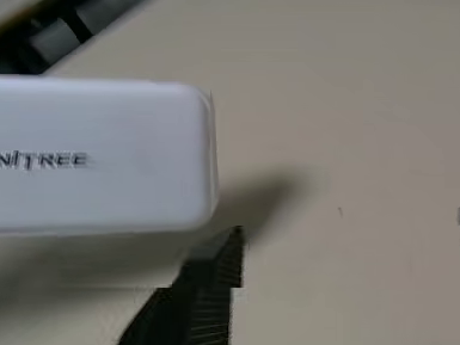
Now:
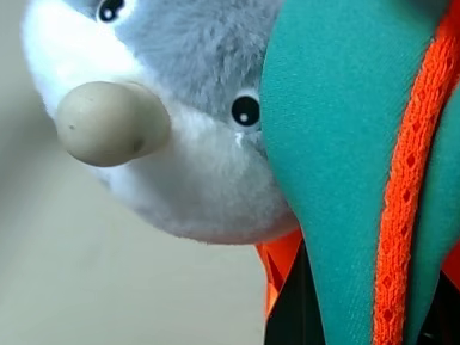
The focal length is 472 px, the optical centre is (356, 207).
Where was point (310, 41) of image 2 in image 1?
out of view
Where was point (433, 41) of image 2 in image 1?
out of view
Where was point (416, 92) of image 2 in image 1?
out of view
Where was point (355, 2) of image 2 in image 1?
out of view
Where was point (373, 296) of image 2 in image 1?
out of view
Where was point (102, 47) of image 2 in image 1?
out of view
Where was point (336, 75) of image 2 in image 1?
out of view
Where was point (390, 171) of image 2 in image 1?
out of view
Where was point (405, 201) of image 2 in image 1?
out of view
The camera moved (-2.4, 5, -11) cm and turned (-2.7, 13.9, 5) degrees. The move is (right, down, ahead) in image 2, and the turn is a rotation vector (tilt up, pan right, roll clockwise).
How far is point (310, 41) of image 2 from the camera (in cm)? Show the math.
In image 1: out of view, so can't triangulate
Estimated depth ≈ 7.8 cm
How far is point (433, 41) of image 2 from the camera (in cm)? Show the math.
In image 1: out of view, so can't triangulate
Estimated depth ≈ 7.2 cm
